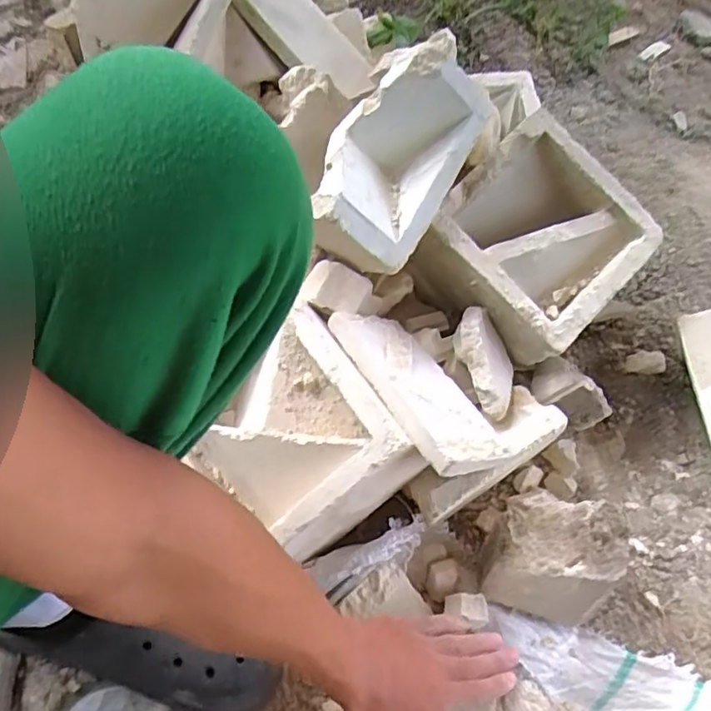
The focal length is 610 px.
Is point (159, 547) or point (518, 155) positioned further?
point (518, 155)

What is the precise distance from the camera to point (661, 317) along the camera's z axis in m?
0.76

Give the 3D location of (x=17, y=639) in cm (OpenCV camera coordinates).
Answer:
(-27.1, 22.8, 48.8)

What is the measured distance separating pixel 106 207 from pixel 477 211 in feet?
1.70

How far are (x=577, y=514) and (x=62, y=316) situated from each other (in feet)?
1.58

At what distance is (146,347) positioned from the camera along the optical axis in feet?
0.79

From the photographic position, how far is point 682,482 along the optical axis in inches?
26.78

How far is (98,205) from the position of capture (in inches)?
8.28

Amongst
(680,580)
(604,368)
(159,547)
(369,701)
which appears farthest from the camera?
(604,368)

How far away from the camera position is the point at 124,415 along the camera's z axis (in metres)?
0.26

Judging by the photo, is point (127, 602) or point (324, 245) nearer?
point (127, 602)

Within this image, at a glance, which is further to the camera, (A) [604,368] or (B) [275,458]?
(A) [604,368]

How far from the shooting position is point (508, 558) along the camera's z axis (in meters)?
0.56

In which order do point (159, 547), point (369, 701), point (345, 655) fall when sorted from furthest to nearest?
point (369, 701) > point (345, 655) > point (159, 547)

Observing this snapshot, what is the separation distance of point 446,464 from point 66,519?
33.1cm

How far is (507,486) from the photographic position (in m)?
0.66

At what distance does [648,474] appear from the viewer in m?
0.68

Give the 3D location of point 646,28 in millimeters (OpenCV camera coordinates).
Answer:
(668, -750, 1397)

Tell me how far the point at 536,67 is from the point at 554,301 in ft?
1.59

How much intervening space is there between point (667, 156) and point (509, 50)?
0.30 m

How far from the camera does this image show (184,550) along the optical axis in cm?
26.7

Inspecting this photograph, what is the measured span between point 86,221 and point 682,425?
2.304 ft

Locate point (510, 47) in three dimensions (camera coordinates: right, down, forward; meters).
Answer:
(0.248, -0.494, 0.974)
